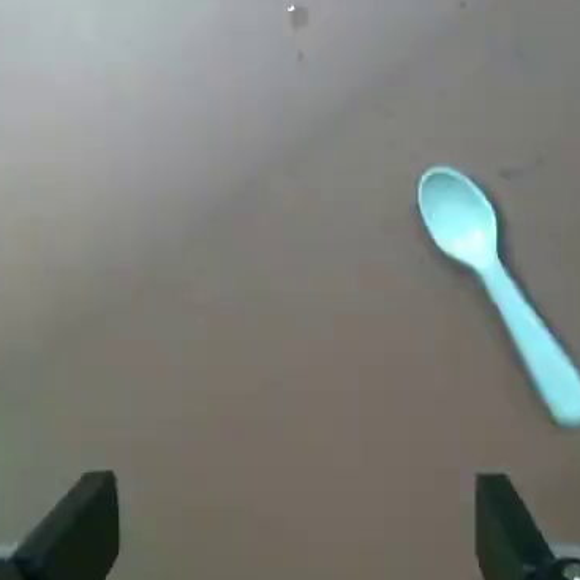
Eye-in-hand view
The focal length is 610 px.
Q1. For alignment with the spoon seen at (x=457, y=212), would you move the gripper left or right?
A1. right

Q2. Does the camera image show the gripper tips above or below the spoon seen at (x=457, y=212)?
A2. below

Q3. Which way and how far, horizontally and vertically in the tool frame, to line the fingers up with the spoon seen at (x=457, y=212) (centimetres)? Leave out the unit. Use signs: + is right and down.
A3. 7.0, -6.4

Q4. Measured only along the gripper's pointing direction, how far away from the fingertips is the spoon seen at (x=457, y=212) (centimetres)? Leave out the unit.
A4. 16.6

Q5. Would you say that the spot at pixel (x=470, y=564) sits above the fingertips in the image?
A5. no

